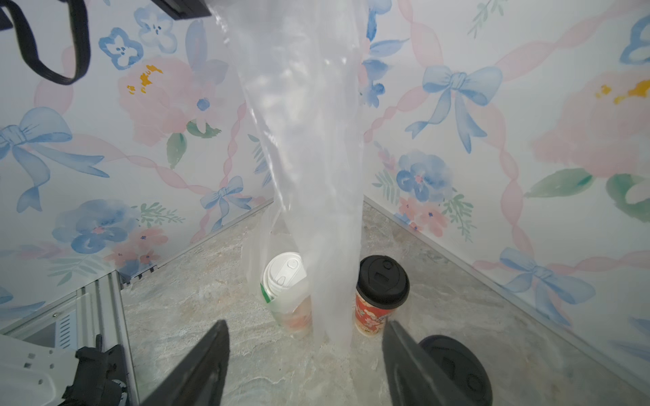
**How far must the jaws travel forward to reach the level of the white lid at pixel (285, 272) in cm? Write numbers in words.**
twenty-four centimetres

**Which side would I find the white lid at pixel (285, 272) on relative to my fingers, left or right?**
left

